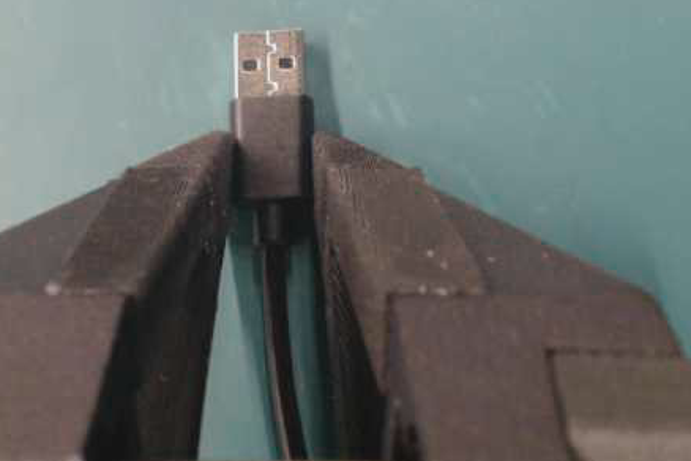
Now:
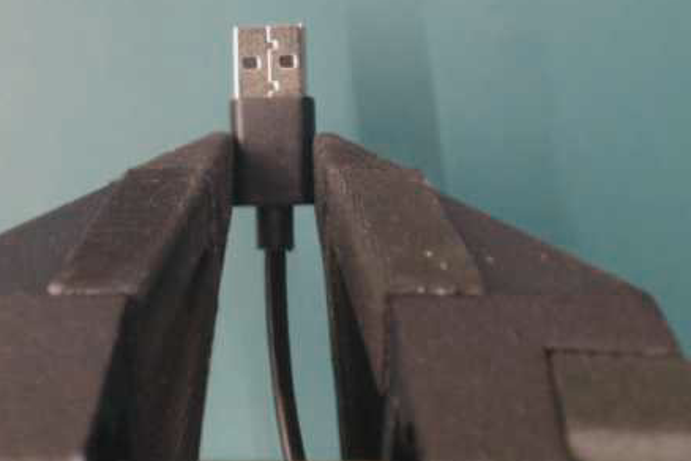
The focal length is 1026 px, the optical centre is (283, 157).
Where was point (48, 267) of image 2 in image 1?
on the gripper
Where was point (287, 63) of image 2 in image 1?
moved
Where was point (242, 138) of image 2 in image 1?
moved
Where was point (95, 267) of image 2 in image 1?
on the gripper
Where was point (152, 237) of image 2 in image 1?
on the gripper
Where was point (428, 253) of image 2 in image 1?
on the gripper
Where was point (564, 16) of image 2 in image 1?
out of view
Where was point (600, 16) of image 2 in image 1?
out of view
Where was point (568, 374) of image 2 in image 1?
on the gripper
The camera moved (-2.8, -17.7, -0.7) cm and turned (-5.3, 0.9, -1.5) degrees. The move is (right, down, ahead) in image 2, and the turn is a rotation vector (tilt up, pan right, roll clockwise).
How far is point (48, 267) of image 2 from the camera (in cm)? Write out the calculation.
In image 1: it moves with the camera, so can't triangulate
Depth ≈ 9.0 cm
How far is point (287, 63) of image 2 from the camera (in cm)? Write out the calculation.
In image 1: it moved, so can't triangulate
Depth ≈ 16.3 cm
